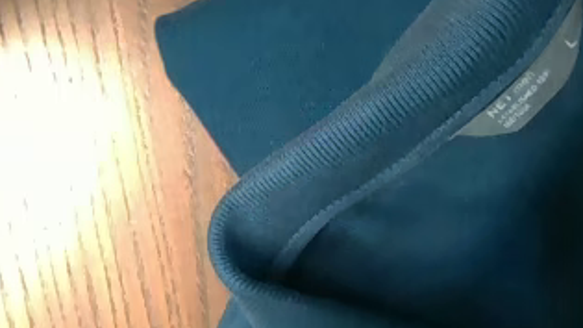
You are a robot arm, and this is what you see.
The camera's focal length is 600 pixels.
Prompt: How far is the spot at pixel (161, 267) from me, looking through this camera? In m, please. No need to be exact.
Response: Somewhere near 0.22 m.

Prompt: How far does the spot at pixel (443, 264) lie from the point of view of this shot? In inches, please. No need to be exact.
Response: 7 in, roughly.

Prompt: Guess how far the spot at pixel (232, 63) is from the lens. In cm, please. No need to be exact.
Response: Depth: 19 cm.

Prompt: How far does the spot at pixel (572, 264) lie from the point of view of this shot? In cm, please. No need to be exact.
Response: 18 cm from the camera.

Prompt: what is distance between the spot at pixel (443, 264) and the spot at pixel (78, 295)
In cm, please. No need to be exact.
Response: Approximately 13 cm.

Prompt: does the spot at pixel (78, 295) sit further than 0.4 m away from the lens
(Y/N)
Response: N

